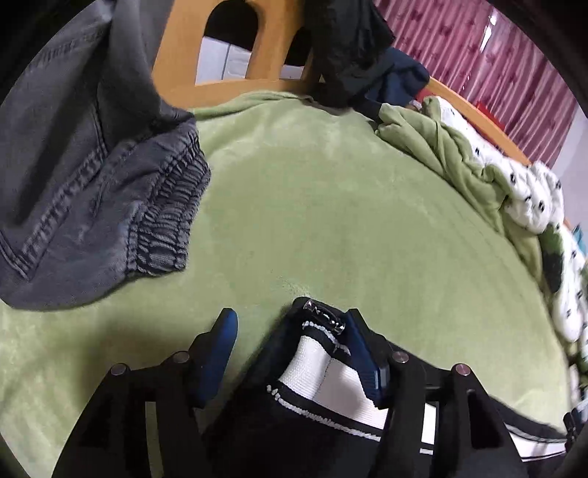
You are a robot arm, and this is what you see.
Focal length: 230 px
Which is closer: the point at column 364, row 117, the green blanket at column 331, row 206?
the green blanket at column 331, row 206

